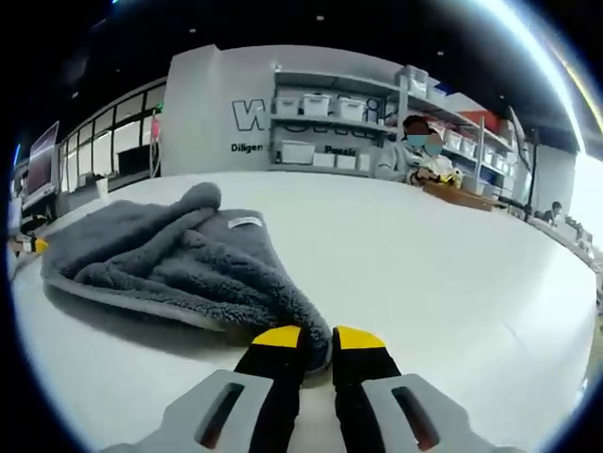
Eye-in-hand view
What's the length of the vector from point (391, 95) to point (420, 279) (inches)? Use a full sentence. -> The segment joining point (391, 95) and point (420, 279) has a length of 111.3 in.
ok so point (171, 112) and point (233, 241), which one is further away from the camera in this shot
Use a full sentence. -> Comparing point (171, 112) with point (233, 241), the object at greater depth is point (171, 112).
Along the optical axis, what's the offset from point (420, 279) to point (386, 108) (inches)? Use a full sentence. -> In this image, point (386, 108) is behind point (420, 279) by roughly 84.2 in.
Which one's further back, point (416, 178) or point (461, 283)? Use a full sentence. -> Checking point (416, 178) against point (461, 283), the farther from the camera turns out to be point (416, 178).
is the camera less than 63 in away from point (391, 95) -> no
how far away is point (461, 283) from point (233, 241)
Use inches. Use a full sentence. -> Measured point to point, point (233, 241) and point (461, 283) are 10.8 in apart.
